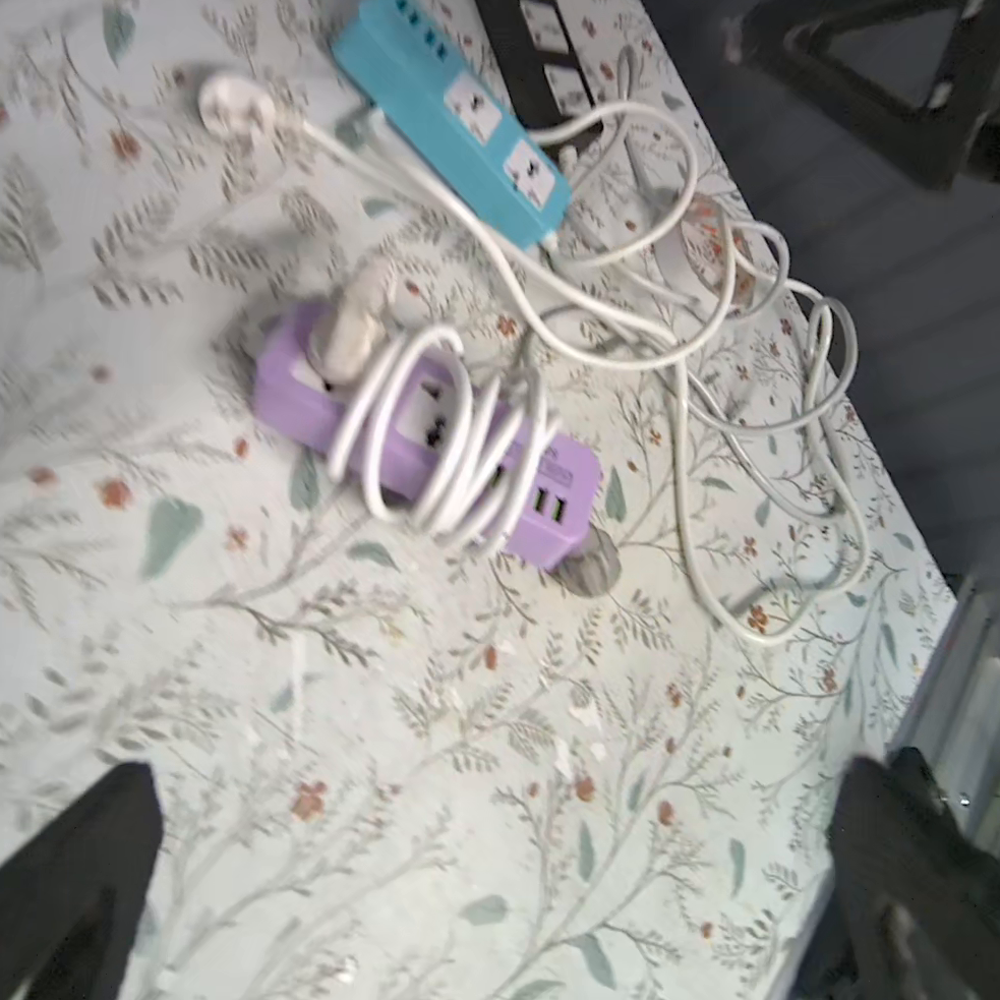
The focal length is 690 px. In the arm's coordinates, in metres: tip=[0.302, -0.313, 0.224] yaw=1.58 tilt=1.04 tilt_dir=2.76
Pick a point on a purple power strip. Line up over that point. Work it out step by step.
Purple power strip: at (299, 405)
Spot straight below the gripper: (180, 777)
Gap right in the picture ≈ 0.016 m
Gap up in the picture ≈ 0.132 m
Picture right, in the arm's axes = (cos(yaw), sin(yaw)) = (cos(1.58), sin(1.58)) = (-0.009, 1.000)
Picture up, in the arm's axes = (-sin(yaw), cos(yaw)) = (-1.000, -0.009)
Move = gap right × picture right + gap up × picture up = 0.016 × (-0.009, 1.000) + 0.132 × (-1.000, -0.009) = (-0.132, 0.015) m
New position = tip + move = (0.302, -0.313) + (-0.132, 0.015) = (0.170, -0.298) m
Distance to move = √((-0.132)² + 0.015²) = 0.133 m
Already lined up (within 0.02 m)? 0.133 ≥ 0.02, so no
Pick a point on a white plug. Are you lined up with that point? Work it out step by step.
White plug: at (238, 105)
Spot straight below the gripper: (180, 777)
Gap right in the picture ≈ -0.031 m (as if seen from straight overhead; perspective puts the point's pixel right of the landing spot)
Gap up in the picture ≈ 0.271 m
Picture right, in the arm's axes = (cos(yaw), sin(yaw)) = (cos(1.58), sin(1.58)) = (-0.009, 1.000)
Picture up, in the arm's axes = (-sin(yaw), cos(yaw)) = (-1.000, -0.009)
Move = gap right × picture right + gap up × picture up = -0.031 × (-0.009, 1.000) + 0.271 × (-1.000, -0.009) = (-0.271, -0.033) m
New position = tip + move = (0.302, -0.313) + (-0.271, -0.033) = (0.031, -0.346) m
Distance to move = √((-0.271)² + (-0.033)²) = 0.273 m
Lined up (within 0.02 m)? 0.273 ≥ 0.02, so no
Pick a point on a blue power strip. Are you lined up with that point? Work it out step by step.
Blue power strip: at (394, 49)
Spot straight below the gripper: (180, 777)
Gap right in the picture ≈ 0.037 m
Gap up in the picture ≈ 0.331 m
Picture right, in the arm's axes = (cos(yaw), sin(yaw)) = (cos(1.58), sin(1.58)) = (-0.009, 1.000)
Picture up, in the arm's axes = (-sin(yaw), cos(yaw)) = (-1.000, -0.009)
Move = gap right × picture right + gap up × picture up = 0.037 × (-0.009, 1.000) + 0.331 × (-1.000, -0.009) = (-0.331, 0.034) m
New position = tip + move = (0.302, -0.313) + (-0.331, 0.034) = (-0.029, -0.279) m
Distance to move = √((-0.331)² + 0.034²) = 0.333 m
Lined up (within 0.02 m)? 0.333 ≥ 0.02, so no
